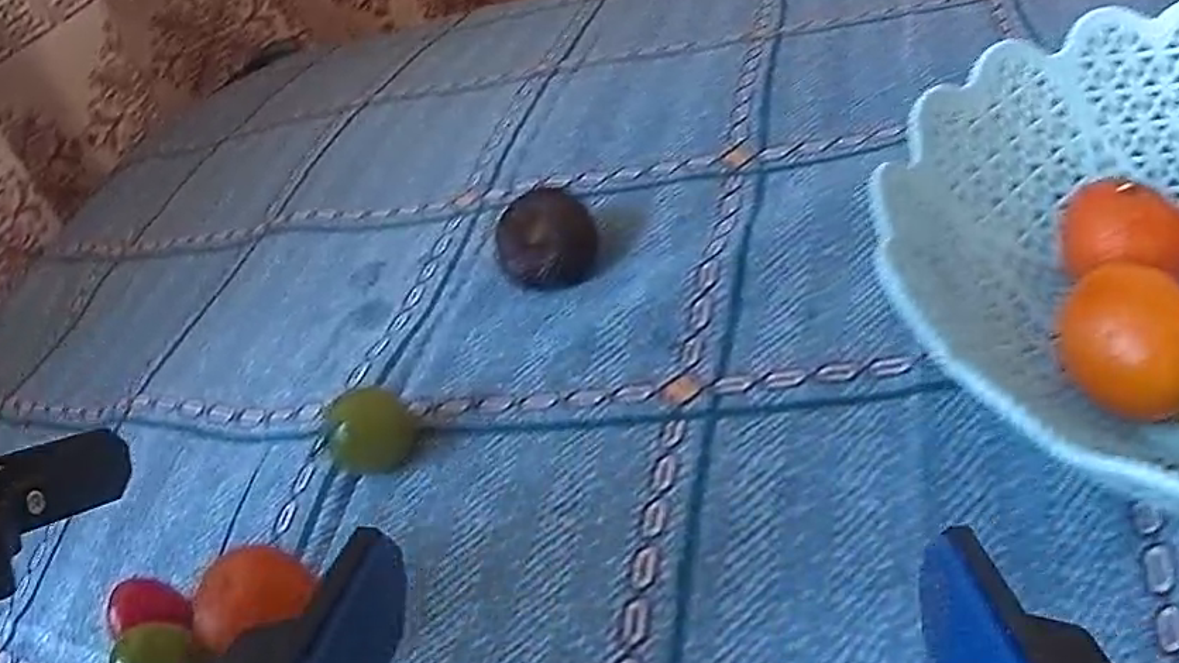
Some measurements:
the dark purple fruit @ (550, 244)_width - 3.9 centimeters
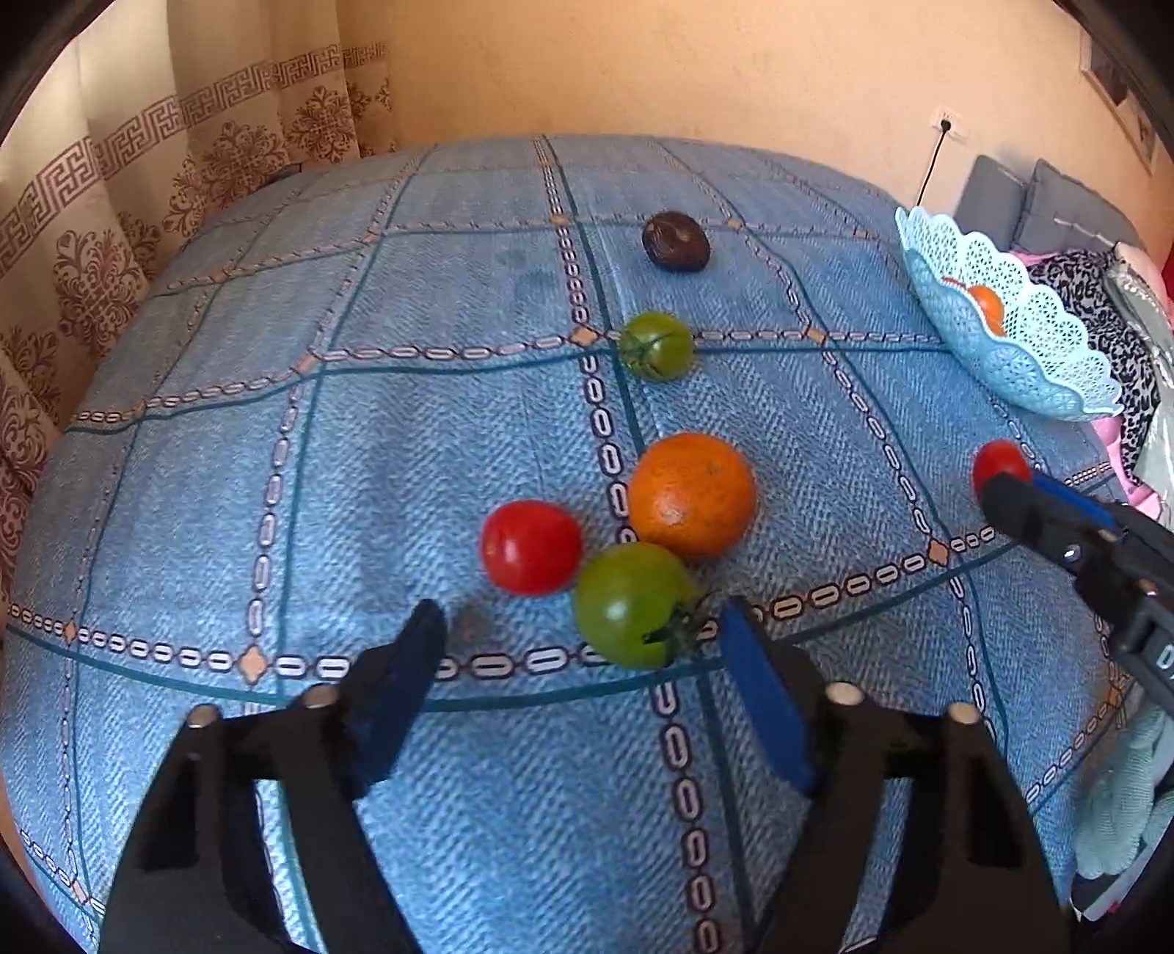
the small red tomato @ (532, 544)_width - 2.8 centimeters
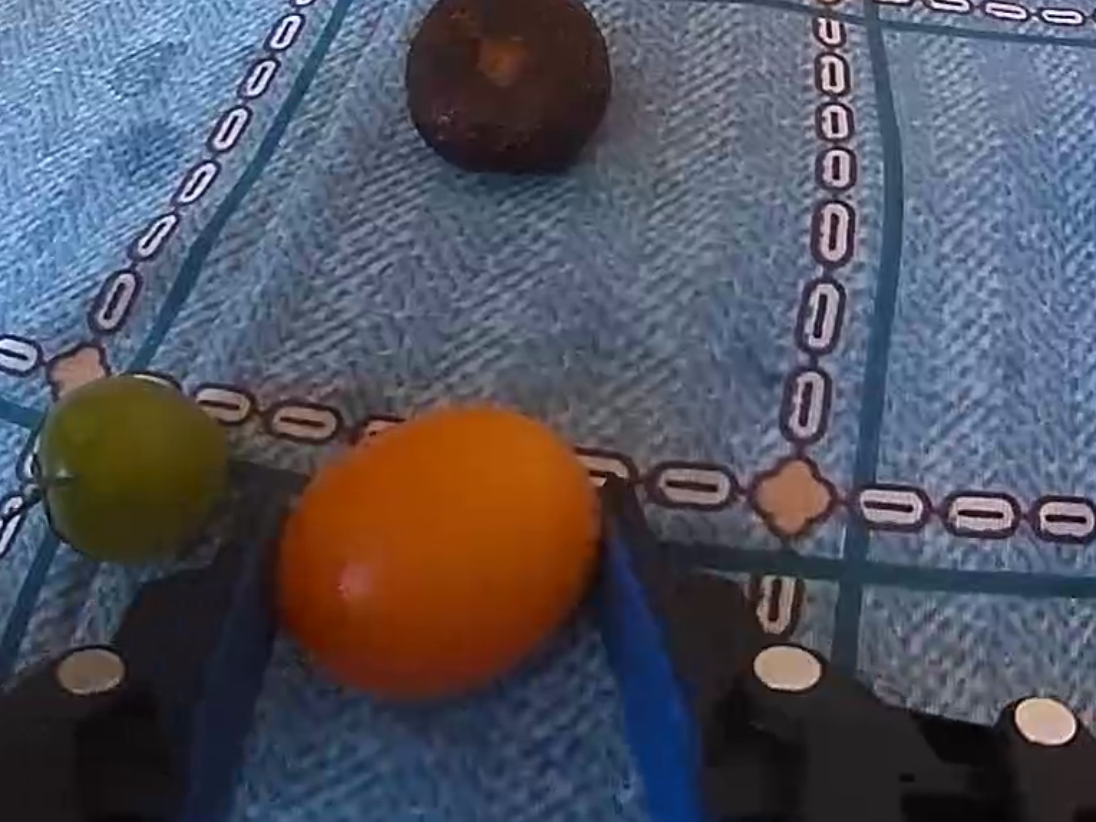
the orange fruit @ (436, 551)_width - 4.2 centimeters
